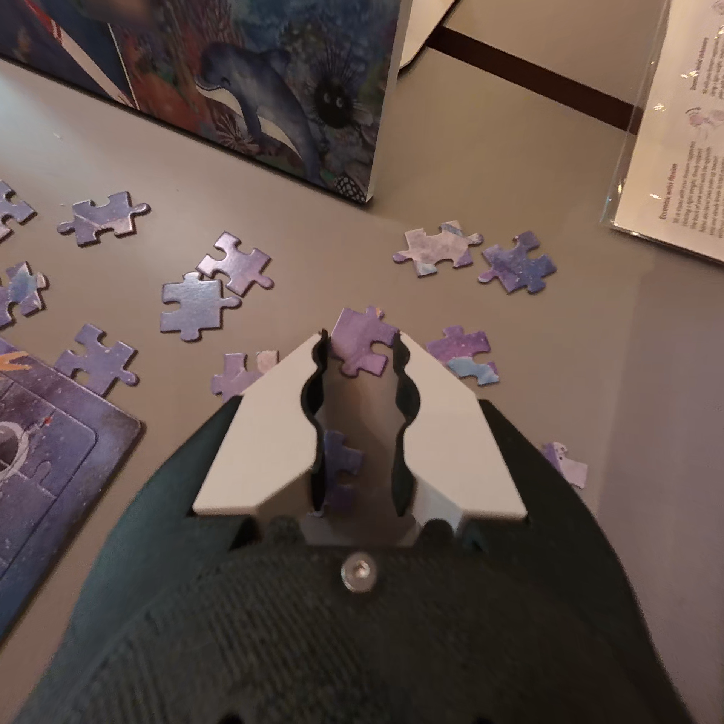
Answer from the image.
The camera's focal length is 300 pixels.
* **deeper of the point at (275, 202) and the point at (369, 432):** The point at (275, 202)
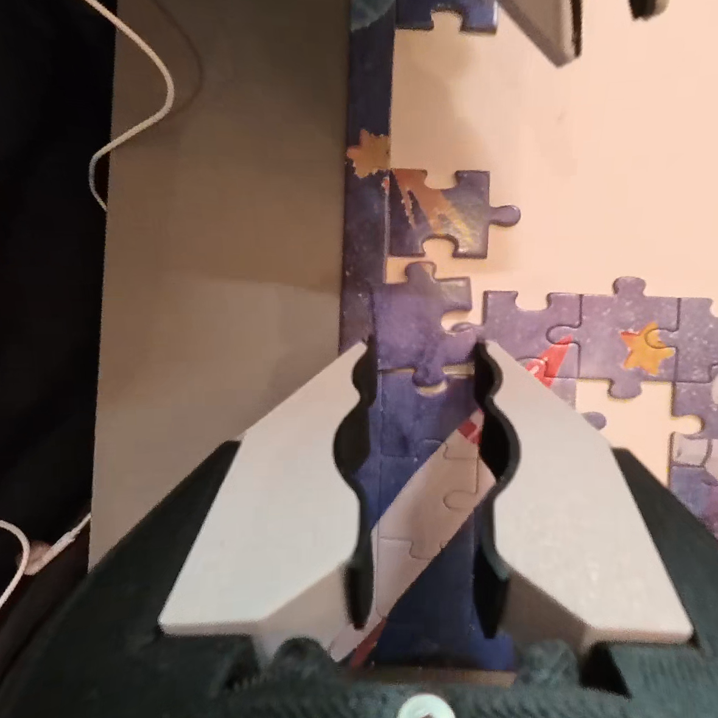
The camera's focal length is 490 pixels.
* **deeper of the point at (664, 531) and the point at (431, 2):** The point at (431, 2)
